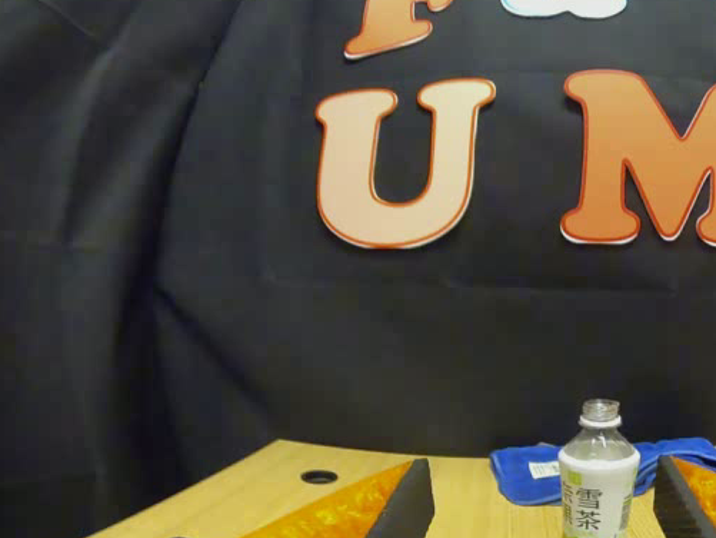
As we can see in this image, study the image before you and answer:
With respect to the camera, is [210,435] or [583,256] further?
[210,435]

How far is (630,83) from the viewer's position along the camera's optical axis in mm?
447

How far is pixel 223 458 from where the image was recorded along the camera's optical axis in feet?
2.214

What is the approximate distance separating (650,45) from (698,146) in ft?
0.601

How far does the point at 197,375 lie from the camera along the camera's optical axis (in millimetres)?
675

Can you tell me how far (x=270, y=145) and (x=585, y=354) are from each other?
534 millimetres

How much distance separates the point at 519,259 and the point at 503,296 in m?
0.054

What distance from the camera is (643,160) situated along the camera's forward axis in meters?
0.440

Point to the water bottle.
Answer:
(598, 508)

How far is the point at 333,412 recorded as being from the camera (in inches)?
23.12

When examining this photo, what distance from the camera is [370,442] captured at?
0.572 metres

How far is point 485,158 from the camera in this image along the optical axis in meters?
0.521

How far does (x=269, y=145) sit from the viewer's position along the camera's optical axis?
0.645 meters

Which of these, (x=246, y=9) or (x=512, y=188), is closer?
(x=512, y=188)

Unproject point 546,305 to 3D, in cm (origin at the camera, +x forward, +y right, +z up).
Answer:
(49.8, 21.8, -4.9)

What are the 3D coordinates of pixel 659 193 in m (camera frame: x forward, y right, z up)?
(0.432, 0.337, 0.103)

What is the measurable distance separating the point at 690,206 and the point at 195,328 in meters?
0.705

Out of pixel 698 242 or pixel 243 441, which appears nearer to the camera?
pixel 698 242
